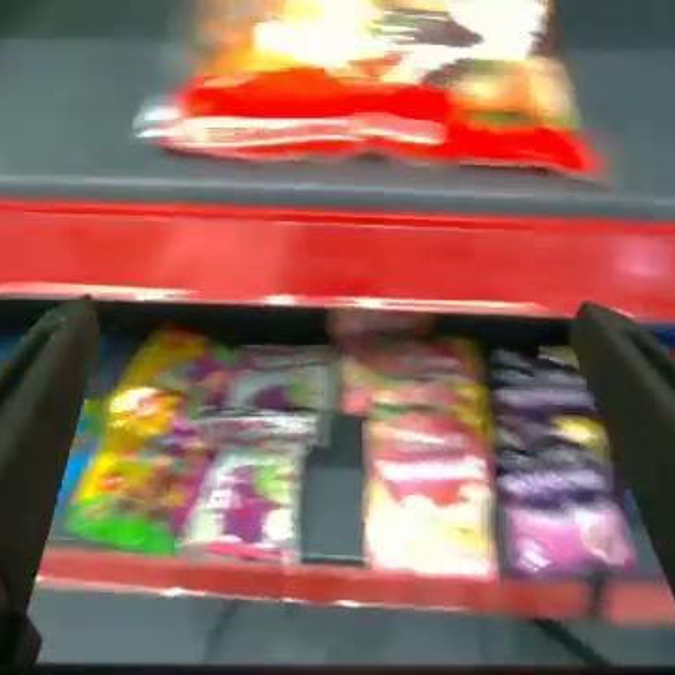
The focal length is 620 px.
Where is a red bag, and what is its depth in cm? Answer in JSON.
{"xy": [379, 85], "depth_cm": 24.0}
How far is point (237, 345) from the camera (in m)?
0.712
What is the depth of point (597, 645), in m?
0.884
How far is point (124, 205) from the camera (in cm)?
24.3
